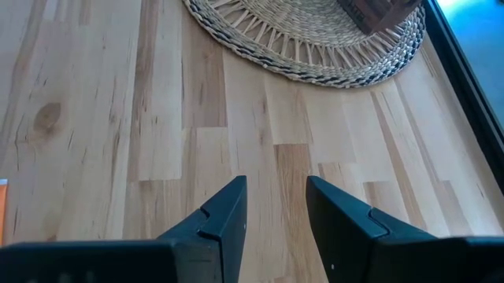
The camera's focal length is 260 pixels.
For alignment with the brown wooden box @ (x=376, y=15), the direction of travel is right.
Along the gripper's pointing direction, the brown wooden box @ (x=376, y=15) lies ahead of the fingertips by 27.4 cm.
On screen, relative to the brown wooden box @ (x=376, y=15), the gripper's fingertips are lower.
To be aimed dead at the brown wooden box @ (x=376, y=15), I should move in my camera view up.
